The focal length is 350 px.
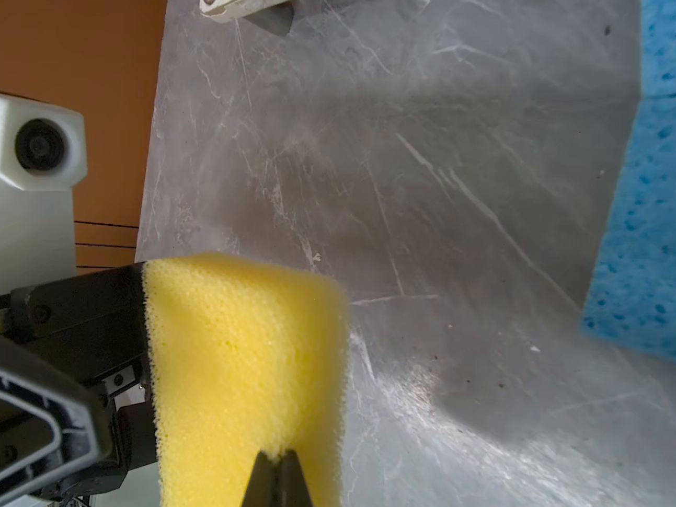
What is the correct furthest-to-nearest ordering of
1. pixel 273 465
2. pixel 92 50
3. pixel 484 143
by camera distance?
pixel 92 50 → pixel 484 143 → pixel 273 465

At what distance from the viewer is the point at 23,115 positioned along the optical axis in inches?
4.66

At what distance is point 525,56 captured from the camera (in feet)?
0.579

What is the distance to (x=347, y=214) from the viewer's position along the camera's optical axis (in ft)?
0.782

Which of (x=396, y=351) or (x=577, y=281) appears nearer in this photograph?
(x=577, y=281)

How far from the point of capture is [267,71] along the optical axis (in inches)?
12.07

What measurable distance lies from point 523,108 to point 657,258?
0.256 feet

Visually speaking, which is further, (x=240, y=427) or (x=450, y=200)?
(x=450, y=200)

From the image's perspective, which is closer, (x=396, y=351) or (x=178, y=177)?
(x=396, y=351)

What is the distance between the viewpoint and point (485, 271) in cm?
18.2

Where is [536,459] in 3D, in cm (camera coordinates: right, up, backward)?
(8.2, -8.2, -16.4)

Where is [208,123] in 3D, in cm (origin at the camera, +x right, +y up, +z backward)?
(-14.4, 13.4, -37.5)

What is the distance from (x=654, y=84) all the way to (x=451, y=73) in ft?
0.270

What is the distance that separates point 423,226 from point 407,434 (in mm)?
108

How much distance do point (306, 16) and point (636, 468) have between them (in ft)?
1.003

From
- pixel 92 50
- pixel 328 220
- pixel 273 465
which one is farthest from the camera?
pixel 92 50

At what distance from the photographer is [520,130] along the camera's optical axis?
6.94 inches

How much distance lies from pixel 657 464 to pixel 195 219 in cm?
38.1

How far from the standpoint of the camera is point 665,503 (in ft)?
0.460

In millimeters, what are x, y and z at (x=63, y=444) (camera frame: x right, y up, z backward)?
(-73, -48, -81)

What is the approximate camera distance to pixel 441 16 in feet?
0.668

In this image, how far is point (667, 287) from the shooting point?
131mm

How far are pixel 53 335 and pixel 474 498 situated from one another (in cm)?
20.7
